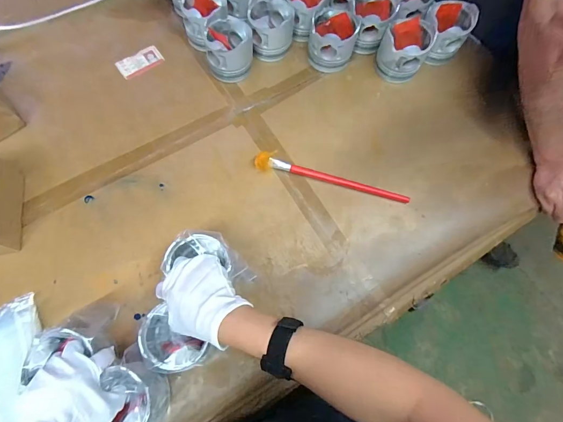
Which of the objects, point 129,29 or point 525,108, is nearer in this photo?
point 525,108

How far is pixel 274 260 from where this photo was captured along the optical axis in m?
0.579

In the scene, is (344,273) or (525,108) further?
(525,108)

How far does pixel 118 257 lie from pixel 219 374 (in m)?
0.256

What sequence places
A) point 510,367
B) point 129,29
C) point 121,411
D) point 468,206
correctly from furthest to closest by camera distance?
point 510,367 → point 129,29 → point 468,206 → point 121,411

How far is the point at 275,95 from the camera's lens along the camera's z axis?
693mm

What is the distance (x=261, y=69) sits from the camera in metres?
0.719

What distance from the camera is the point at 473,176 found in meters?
0.656

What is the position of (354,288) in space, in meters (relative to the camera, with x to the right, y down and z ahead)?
(0.119, 0.128, 0.566)

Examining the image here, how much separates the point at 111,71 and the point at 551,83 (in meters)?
0.824

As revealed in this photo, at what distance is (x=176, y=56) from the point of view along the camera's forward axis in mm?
713

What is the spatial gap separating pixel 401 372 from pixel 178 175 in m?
0.477

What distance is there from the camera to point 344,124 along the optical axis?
70.5 centimetres

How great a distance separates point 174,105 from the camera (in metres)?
0.678

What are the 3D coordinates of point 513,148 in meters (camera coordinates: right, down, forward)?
(0.446, -0.121, 0.669)

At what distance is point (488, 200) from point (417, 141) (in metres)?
0.170

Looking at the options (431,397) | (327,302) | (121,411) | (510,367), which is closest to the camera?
(431,397)

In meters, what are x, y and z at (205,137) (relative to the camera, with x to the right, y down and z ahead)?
(-0.149, -0.144, 0.647)

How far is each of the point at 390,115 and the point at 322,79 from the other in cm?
16.7

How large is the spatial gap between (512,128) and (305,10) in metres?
0.469

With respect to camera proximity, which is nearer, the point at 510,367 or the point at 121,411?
the point at 121,411

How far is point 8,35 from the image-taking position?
0.695 meters

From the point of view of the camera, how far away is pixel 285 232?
59.8 cm
